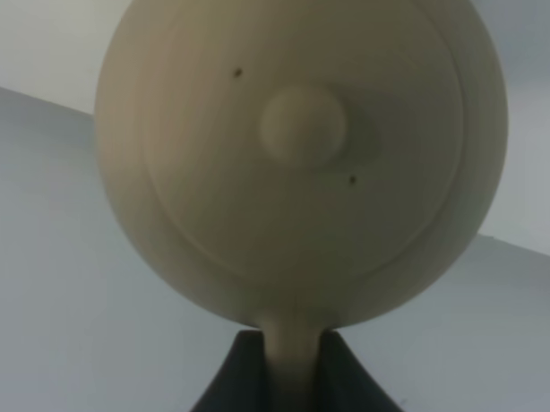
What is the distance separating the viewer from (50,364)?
35.8cm

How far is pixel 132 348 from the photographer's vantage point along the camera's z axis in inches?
14.55

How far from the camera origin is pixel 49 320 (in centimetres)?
36.4

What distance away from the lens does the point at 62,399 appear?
1.165 ft

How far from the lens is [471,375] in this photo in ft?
1.241

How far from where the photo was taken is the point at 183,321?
37.8 centimetres

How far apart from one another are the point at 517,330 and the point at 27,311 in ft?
1.093

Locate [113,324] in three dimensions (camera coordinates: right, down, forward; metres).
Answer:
(-0.109, 0.080, 0.370)

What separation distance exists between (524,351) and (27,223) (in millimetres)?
353

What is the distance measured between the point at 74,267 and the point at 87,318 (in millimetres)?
35

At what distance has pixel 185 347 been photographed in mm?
373

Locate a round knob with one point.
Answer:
(303, 126)

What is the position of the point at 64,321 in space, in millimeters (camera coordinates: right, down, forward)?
(-140, 76, 365)

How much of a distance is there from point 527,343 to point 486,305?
0.121 ft

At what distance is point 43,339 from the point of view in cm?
36.1
